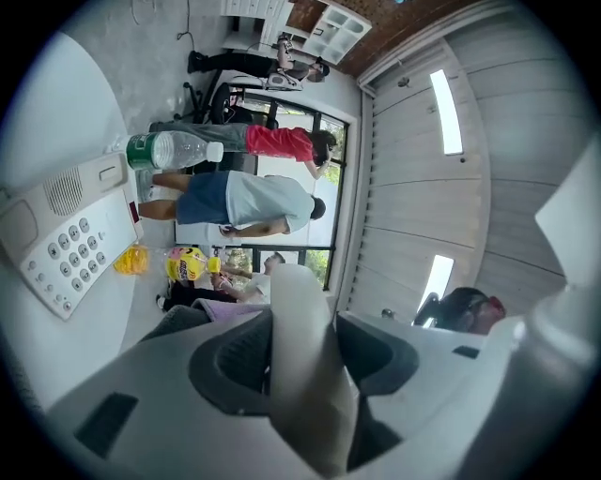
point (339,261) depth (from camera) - 276.9 cm
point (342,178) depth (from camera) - 269.8 cm
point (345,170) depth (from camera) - 264.9 cm
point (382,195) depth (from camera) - 216.1 cm
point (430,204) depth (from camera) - 141.1 cm
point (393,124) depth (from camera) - 176.5 cm
